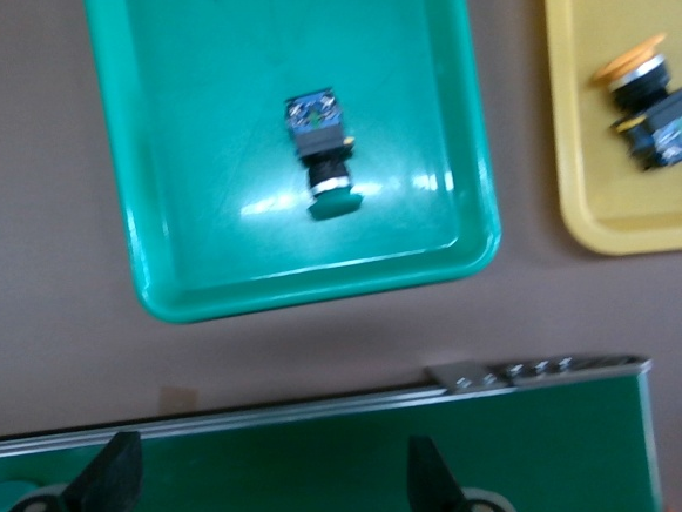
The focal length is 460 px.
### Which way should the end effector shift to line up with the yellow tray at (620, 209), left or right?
Right!

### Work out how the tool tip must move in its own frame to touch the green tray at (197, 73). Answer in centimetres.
Left by 6.9 centimetres, up by 19.2 centimetres, forward by 19.2 centimetres.

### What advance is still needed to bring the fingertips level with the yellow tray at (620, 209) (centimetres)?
About 16.2 centimetres.

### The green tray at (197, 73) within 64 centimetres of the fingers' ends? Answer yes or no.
yes

